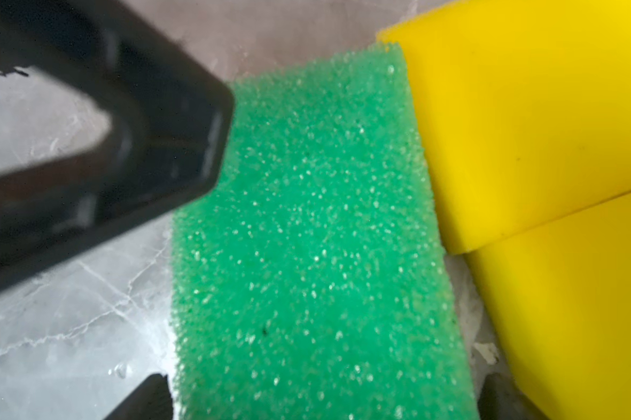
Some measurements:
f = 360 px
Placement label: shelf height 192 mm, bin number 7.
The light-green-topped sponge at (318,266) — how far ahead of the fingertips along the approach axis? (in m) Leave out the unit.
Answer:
0.007
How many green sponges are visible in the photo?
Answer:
There is one green sponge visible.
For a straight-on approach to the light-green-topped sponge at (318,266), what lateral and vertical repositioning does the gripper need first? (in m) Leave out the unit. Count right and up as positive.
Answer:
-0.002, +0.033
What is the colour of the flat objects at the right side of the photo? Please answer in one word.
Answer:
Yellow
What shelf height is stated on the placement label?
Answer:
The stated shelf height is 192 mm.
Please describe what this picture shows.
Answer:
The picture shows a close view of a green sponge beside flat yellow objects on a grey, marble-patterned surface, with a dark gripper part at the upper left.
